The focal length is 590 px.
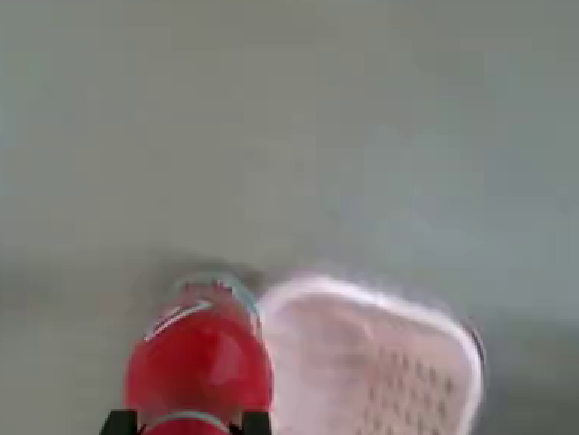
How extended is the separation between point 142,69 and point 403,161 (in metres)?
0.277

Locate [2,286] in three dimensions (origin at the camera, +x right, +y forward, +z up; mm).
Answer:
(-273, 525, -66)

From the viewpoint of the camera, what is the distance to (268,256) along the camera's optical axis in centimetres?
58.5

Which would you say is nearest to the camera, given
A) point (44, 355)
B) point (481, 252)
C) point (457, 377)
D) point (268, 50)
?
point (457, 377)

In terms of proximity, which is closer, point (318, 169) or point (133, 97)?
point (133, 97)

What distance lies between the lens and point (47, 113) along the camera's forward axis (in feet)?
1.757

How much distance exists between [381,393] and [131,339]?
0.256 m

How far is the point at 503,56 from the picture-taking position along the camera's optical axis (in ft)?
2.103

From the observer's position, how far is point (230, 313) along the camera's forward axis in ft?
0.667

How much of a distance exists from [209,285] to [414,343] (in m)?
0.335

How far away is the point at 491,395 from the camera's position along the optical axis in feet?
2.097

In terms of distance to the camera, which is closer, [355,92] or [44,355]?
[44,355]

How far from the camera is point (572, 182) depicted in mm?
659

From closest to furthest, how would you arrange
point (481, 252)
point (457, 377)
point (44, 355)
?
point (457, 377), point (44, 355), point (481, 252)

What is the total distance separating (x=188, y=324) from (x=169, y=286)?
1.264ft

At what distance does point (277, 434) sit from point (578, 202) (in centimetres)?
40.3

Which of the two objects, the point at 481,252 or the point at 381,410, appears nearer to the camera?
the point at 381,410

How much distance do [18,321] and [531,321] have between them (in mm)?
530

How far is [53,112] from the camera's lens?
1.761 feet

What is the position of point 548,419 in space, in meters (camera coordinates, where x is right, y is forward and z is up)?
(0.279, 0.654, -0.220)

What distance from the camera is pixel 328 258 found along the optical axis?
0.599 meters

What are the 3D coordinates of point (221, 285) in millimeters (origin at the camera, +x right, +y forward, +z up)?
(-34, 285, -34)

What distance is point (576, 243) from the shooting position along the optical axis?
661mm
